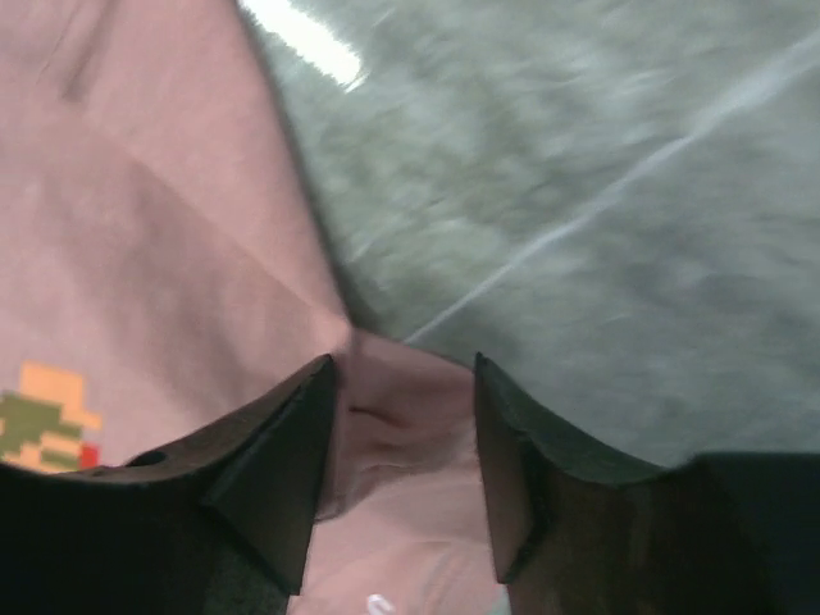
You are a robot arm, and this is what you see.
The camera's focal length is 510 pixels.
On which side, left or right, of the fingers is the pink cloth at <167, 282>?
left
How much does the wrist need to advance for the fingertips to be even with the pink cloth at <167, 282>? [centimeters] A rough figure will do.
2
